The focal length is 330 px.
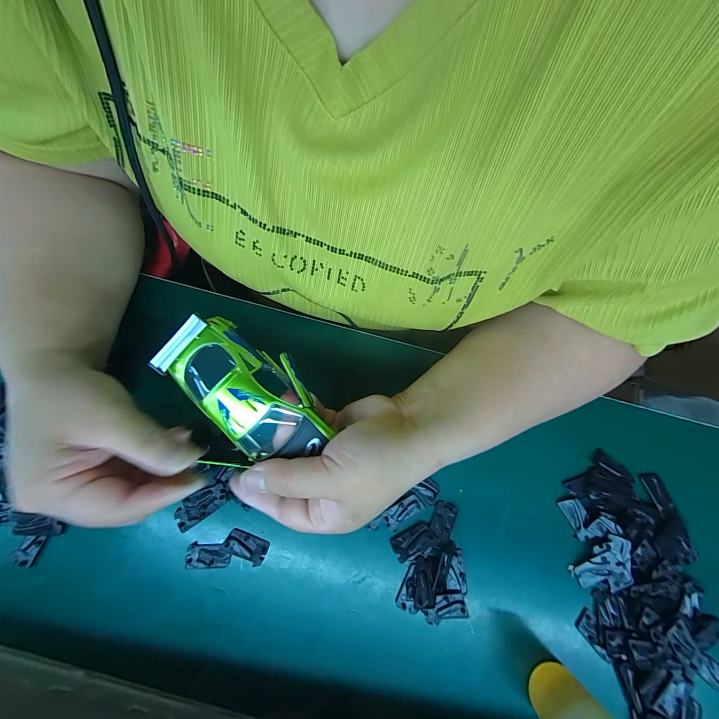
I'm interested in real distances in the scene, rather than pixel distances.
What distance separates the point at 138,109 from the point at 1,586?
342 mm

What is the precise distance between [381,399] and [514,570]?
0.591ft

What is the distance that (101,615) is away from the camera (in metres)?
0.25

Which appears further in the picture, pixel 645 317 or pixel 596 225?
pixel 645 317

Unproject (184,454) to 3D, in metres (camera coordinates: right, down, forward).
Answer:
(-0.105, 0.057, 0.196)

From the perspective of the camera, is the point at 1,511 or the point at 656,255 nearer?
the point at 656,255

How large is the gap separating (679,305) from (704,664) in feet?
0.89

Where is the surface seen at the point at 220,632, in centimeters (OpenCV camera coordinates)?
(-10.5, 20.6, 24.7)

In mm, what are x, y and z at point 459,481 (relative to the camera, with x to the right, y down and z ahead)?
(84, 104, 278)

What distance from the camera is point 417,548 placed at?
25.9cm

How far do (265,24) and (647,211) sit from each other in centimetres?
18.4

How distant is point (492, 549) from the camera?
0.871 ft

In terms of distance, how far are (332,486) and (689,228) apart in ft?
0.70

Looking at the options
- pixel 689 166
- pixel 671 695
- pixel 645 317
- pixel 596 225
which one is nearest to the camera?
pixel 689 166

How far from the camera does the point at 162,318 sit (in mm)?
294

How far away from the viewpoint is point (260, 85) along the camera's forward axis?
6.15 inches

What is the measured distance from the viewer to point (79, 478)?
0.600 feet

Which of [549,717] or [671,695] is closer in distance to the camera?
[549,717]

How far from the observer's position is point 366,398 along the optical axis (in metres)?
0.24

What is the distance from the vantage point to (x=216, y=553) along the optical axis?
0.26m

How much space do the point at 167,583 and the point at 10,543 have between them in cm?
12.2

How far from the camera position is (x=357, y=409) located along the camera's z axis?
237 millimetres

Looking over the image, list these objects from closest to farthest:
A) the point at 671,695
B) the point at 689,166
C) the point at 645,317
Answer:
the point at 689,166, the point at 645,317, the point at 671,695
